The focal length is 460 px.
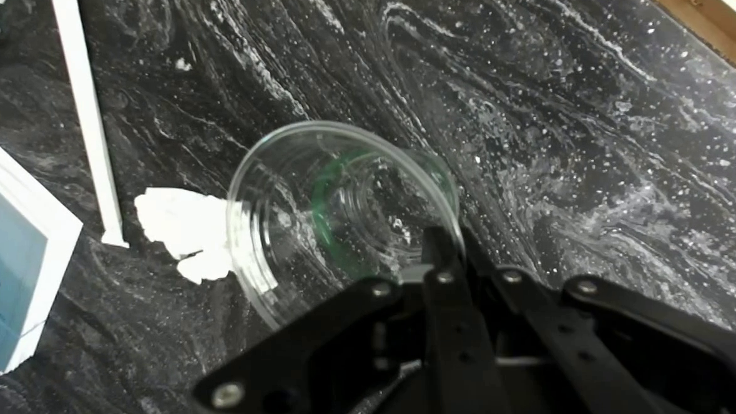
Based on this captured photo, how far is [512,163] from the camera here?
0.776ft

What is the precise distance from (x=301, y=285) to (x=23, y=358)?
37.7 centimetres

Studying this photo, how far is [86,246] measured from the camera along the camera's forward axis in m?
0.388

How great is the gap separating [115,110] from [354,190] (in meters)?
0.185

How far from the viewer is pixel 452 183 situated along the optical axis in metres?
0.251

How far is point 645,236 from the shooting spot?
0.227 meters

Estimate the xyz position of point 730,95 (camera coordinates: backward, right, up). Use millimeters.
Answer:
(-195, 153, 47)

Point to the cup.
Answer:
(328, 223)

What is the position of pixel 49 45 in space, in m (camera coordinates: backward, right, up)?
(-0.321, -0.225, 0.114)

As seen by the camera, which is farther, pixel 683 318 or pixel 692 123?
pixel 692 123

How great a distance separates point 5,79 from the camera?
349 mm

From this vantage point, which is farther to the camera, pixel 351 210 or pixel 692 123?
pixel 351 210

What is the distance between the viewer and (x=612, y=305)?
0.371 ft

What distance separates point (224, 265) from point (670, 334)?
0.952 ft

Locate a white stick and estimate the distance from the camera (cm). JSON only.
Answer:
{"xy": [88, 118], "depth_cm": 32.1}

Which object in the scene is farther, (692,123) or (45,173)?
(45,173)

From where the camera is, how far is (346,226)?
0.278 meters

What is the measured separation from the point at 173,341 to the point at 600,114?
36.6 cm

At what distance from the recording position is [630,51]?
0.202 m
